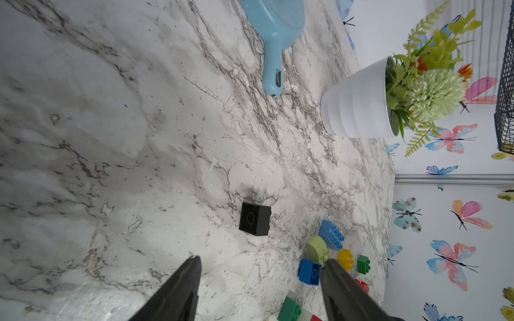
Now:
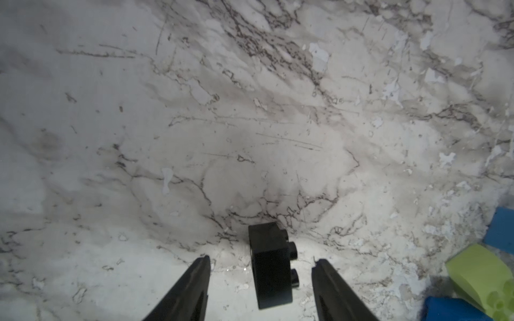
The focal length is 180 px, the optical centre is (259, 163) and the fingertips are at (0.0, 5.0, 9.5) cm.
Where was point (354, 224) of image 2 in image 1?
[281, 214]
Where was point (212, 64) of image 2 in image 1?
[245, 119]
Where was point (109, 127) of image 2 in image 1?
[195, 125]
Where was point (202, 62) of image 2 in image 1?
[242, 116]
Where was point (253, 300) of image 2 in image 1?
[235, 249]
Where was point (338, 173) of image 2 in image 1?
[279, 187]
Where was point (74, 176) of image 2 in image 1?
[165, 142]
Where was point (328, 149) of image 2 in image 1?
[277, 174]
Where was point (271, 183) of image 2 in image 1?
[256, 183]
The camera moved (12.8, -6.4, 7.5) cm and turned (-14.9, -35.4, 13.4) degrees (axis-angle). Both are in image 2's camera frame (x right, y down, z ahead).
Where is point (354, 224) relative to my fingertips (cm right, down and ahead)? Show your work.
Match in image 1: (281, 214)
Lens distortion: small
Without the rotation = (281, 214) rotated by (14.9, 35.4, -13.4) degrees = (429, 149)
Parallax in x = 429 − 354 = 75 px
Pixels from centre = 429 − 259 = 170 px
Depth = (focal length × move right − pixels from centre × move ahead) ÷ parallax = (180 × 12.8 − 170 × 7.5) ÷ 75 = (2304 − 1275) ÷ 75 = 1029 ÷ 75 = 13.7 cm
Right of the camera ≈ 7.3 cm
Down from the camera ≈ 4.3 cm
From the fingertips = (right, down, depth) − fingertips = (7.3, 4.3, 13.7) − (0.0, 5.0, 9.5) = (7.3, -0.7, 4.2) cm
Would the fingertips close on that exact spot? no
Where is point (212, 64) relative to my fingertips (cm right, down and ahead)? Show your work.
Match in image 1: (245, 119)
Lens distortion: small
Without the rotation = (245, 119) rotated by (14.9, 35.4, -13.4) degrees = (351, 43)
Parallax in x = 351 − 212 = 139 px
Pixels from centre = 351 − 259 = 92 px
Depth = (focal length × move right − pixels from centre × move ahead) ÷ parallax = (180 × 12.8 − 92 × 7.5) ÷ 139 = (2304 − 690) ÷ 139 = 1614 ÷ 139 = 11.6 cm
Right of the camera ≈ -3.0 cm
Down from the camera ≈ -6.0 cm
From the fingertips = (right, down, depth) − fingertips = (-3.0, -6.0, 11.6) − (0.0, 5.0, 9.5) = (-3.0, -11.0, 2.1) cm
Would the fingertips close on that exact spot? no
